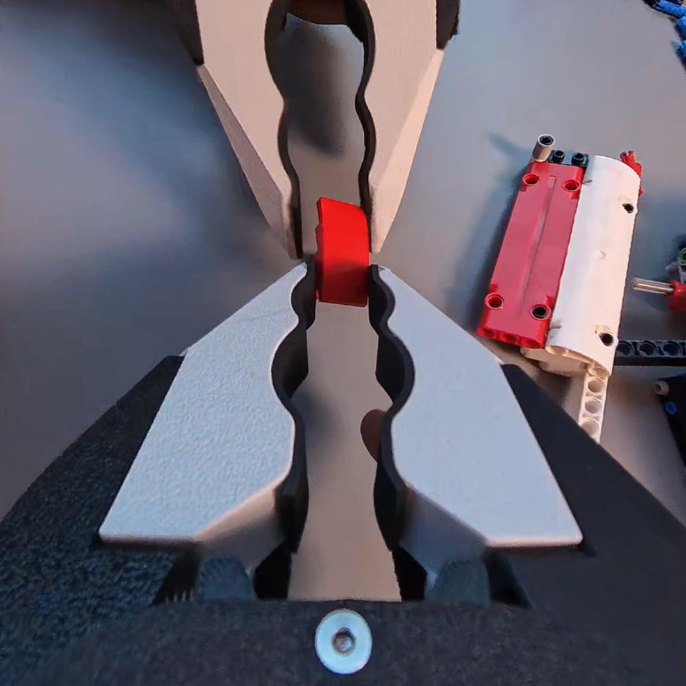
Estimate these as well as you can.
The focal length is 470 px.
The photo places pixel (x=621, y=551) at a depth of 64 mm.
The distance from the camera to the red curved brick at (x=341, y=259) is 140 mm.
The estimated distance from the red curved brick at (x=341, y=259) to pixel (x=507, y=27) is 190 mm.
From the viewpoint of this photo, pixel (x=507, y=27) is 234 mm away.
